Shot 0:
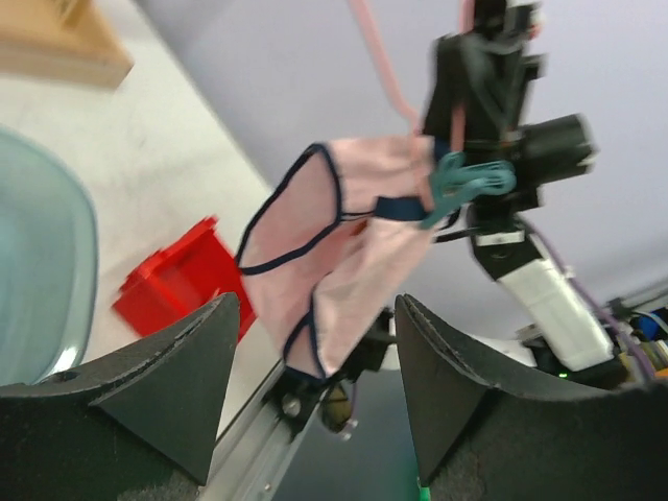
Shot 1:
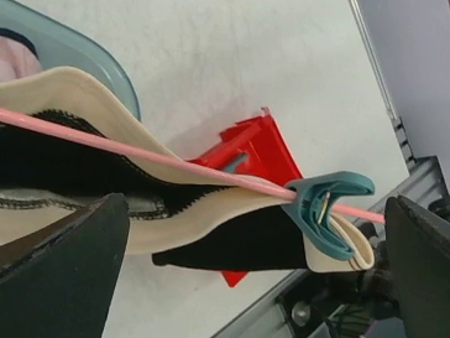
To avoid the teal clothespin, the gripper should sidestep left.
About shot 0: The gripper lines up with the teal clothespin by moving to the right.
